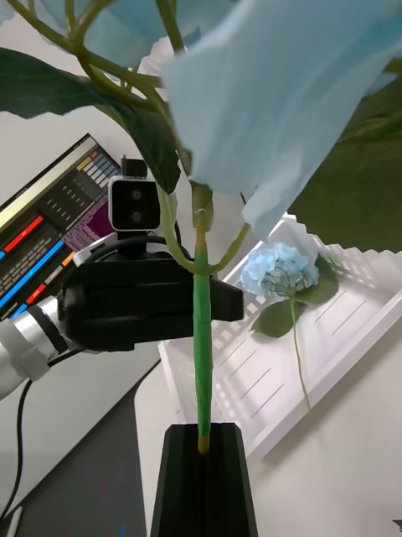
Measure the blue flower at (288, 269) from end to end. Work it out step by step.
Actual size ≈ 13.6 cm
Endpoints: (242, 272), (317, 268)
Size in pixels = sqrt((317 - 242)^2 + (272 - 268)^2) = 75 px
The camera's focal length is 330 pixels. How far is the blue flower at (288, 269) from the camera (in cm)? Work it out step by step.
Depth = focal length * actual size / size in pixels = 330 * 13.6 / 75 = 59.8 cm
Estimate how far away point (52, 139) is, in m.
1.824
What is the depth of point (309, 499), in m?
0.373
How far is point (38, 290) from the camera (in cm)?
163.0
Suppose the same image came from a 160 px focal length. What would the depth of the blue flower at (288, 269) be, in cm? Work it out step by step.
Depth = focal length * actual size / size in pixels = 160 * 13.6 / 75 = 29.0 cm
